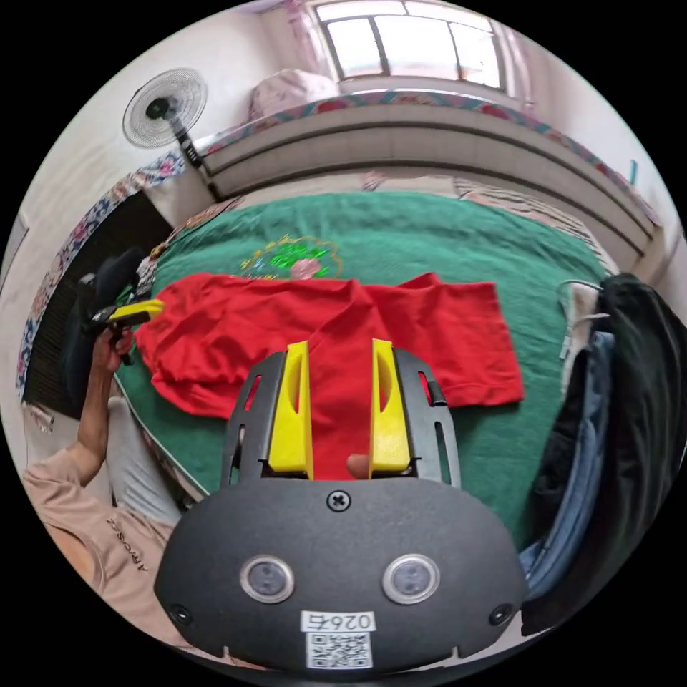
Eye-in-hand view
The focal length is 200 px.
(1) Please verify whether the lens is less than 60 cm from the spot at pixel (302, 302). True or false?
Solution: true
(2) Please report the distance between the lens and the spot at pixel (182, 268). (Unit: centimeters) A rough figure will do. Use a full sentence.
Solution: The spot at pixel (182, 268) lies at roughly 64 cm from the camera.
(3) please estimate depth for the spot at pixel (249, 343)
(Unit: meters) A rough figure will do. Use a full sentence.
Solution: The distance from the camera to the spot at pixel (249, 343) is 0.35 m.
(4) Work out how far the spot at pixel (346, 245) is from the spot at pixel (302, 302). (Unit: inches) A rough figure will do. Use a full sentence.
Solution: The 3D distance between the spot at pixel (346, 245) and the spot at pixel (302, 302) comes to 7 in.
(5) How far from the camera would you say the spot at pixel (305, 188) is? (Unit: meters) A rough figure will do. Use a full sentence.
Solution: The spot at pixel (305, 188) is at a depth of 0.68 m.
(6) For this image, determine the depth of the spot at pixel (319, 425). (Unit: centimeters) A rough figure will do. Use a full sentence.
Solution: In this image, the depth of the spot at pixel (319, 425) is roughly 27 cm.
